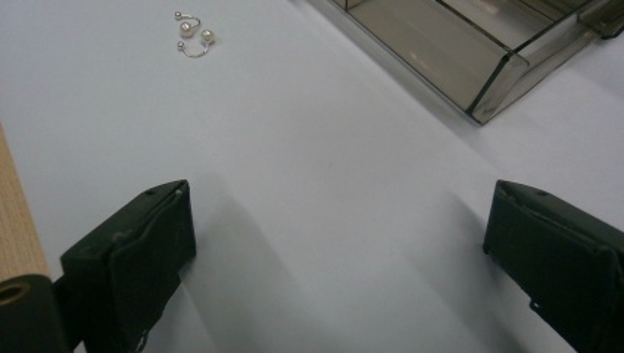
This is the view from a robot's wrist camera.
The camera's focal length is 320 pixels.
### Quick sanity check: point (555, 106) more than 20cm out from the camera?
no

### Quick sanity check: the drawer @ (458, 50) more than 8cm out from the camera?
yes

### Quick sanity check: point (249, 308) more than 20cm out from the camera?
no

### Quick sanity check: the earrings @ (186, 28) more than 30cm out from the camera?
no

### Quick sanity check: point (281, 224) more than 6cm out from the camera?
yes

### Quick sanity check: point (66, 239) more than 5cm out from the camera?
yes

